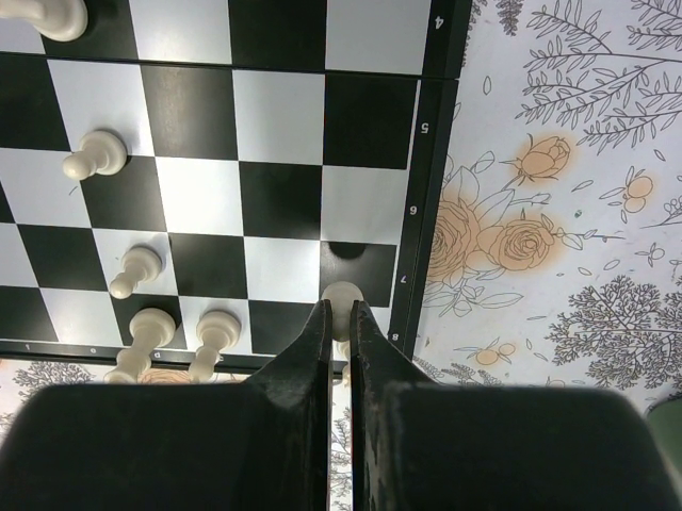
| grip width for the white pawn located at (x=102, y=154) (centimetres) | 2.1 |
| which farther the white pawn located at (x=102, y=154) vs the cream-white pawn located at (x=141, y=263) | cream-white pawn |
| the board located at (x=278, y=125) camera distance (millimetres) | 149 |
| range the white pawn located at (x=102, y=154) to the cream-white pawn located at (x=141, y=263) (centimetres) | 4.6 |
